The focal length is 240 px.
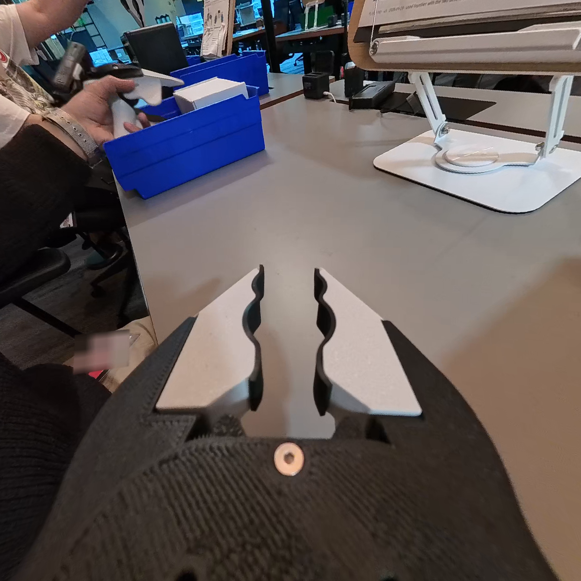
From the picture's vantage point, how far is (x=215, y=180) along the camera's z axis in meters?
0.46

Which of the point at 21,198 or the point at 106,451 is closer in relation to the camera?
the point at 106,451

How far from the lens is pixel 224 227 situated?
35.3 cm

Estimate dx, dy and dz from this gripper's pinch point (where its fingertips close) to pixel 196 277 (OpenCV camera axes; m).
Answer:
(-0.112, -0.001, 0.139)

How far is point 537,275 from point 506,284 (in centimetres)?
2.8

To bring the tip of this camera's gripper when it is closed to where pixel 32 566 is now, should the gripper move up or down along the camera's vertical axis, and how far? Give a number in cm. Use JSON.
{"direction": "down", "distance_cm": 6.0}

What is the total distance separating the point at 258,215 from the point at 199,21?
253.16 inches

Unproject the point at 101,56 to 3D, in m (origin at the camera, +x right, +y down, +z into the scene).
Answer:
(-3.284, -4.062, 4.236)

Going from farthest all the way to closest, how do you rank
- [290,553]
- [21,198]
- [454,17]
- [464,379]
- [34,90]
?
1. [34,90]
2. [21,198]
3. [454,17]
4. [464,379]
5. [290,553]

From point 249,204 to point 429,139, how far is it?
0.32 metres

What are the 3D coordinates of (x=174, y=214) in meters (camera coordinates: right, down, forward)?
(-0.192, -0.126, 0.403)

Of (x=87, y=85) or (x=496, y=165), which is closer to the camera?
(x=496, y=165)

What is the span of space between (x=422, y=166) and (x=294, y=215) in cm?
20.3

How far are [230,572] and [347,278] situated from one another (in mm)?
229

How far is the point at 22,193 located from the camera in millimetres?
316

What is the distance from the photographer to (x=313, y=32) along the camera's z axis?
2.00 metres

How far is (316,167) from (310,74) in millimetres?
465

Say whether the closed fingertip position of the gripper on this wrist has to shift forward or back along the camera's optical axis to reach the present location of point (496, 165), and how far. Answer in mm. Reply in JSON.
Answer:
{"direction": "forward", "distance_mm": 163}

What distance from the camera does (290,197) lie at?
37.2 cm

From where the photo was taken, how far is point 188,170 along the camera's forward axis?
0.45 m

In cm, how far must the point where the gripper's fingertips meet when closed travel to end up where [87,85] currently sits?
50.6

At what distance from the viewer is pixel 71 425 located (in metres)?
0.23

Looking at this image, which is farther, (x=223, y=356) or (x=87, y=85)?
(x=87, y=85)

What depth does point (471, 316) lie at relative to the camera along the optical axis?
0.20 meters

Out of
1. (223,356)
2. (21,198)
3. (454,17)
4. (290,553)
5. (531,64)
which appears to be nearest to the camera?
(290,553)

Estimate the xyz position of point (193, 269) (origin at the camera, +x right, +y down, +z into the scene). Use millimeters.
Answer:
(-120, -26, 303)

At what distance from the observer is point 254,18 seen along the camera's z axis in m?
4.41
